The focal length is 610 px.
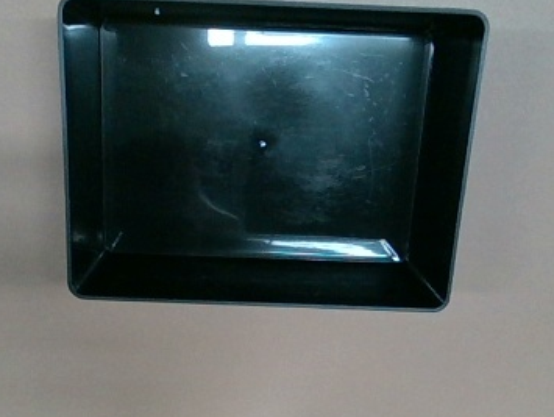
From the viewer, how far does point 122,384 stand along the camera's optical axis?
0.630 meters

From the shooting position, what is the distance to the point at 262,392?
0.640 m

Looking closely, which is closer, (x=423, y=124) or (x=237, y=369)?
(x=423, y=124)

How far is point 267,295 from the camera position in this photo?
0.511m

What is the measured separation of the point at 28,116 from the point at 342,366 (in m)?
0.403

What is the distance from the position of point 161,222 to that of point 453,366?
13.41 inches

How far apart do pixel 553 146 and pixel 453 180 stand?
5.62 inches

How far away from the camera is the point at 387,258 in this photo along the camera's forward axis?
0.606 m

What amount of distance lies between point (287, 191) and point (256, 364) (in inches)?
7.44

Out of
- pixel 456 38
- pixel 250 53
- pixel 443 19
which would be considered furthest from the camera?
pixel 250 53

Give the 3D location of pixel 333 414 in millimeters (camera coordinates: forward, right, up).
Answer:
(650, 61, -224)

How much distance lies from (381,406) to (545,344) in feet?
0.599

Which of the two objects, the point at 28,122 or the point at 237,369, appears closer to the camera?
the point at 28,122

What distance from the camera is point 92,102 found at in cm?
53.6

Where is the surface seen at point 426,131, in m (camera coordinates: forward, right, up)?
(0.573, 0.137, 0.070)

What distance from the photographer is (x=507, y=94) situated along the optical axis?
0.580m

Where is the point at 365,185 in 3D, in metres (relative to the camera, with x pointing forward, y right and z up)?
(0.592, 0.085, 0.022)

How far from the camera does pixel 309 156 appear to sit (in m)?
0.583

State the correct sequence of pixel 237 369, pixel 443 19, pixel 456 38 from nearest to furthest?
pixel 443 19 → pixel 456 38 → pixel 237 369

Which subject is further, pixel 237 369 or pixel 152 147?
pixel 237 369

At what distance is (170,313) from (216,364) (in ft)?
0.244

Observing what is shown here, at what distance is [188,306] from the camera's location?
24.16 inches

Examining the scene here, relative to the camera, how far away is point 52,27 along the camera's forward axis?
543 millimetres
